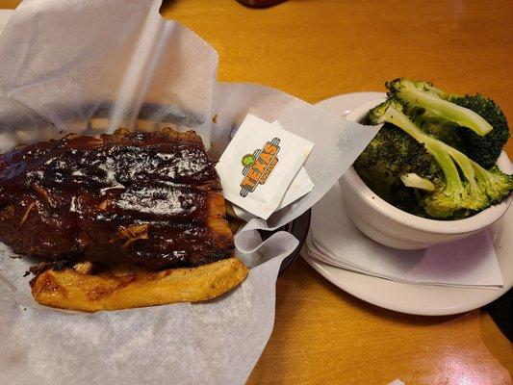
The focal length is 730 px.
The camera sees point (89, 305) at a depth of 44.2 cm.
The depth of point (384, 49) is 65.7 cm.
The picture puts the golden fried potato wedge at a depth of 44.1 cm.
Going straight from the broccoli floret @ (454, 119) to the golden fried potato wedge @ (136, 287) covers 23.0 cm.
